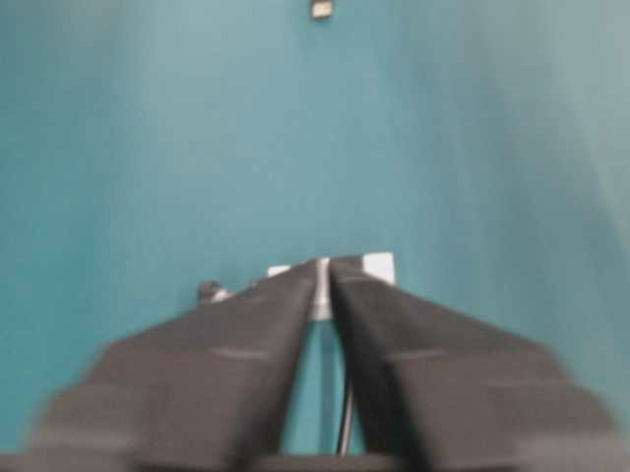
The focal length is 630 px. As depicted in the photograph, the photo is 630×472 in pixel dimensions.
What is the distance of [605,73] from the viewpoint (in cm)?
39.1

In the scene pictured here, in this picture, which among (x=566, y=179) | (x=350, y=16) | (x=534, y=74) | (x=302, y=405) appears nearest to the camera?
(x=302, y=405)

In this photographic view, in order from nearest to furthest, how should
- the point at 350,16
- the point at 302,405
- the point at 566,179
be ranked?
the point at 302,405, the point at 566,179, the point at 350,16

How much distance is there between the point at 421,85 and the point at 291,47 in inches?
3.87

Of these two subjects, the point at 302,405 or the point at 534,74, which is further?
the point at 534,74

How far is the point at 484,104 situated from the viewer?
0.39m

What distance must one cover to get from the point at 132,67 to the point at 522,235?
29.6 cm

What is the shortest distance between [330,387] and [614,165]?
206 mm

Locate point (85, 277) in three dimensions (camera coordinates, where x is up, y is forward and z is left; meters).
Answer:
(-0.027, 0.375, 0.131)

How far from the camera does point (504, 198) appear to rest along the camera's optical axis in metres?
0.36

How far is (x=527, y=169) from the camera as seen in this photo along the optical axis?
366 millimetres

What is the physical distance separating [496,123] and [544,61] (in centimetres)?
6.0

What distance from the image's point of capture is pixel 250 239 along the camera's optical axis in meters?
0.37

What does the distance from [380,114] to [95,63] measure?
8.62 inches

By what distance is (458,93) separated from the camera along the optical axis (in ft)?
1.32

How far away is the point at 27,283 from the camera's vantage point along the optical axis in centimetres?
37.9

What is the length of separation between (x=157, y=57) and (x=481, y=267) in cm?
27.7

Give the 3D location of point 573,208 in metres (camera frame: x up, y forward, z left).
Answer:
(0.013, 0.349, -0.151)

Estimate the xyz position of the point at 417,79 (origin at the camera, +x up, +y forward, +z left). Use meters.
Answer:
(0.101, 0.412, -0.075)

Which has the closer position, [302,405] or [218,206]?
[302,405]

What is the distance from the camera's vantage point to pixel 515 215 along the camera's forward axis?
1.157 ft

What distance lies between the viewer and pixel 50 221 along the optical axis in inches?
15.75

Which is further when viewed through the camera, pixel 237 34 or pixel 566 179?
pixel 237 34
